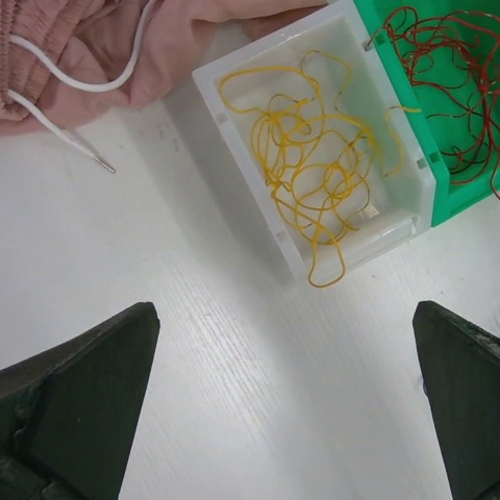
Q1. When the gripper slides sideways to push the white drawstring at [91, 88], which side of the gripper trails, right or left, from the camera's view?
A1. right

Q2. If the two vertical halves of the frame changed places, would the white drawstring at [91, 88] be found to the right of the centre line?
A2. yes

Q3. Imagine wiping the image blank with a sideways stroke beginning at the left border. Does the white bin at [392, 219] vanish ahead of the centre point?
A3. no

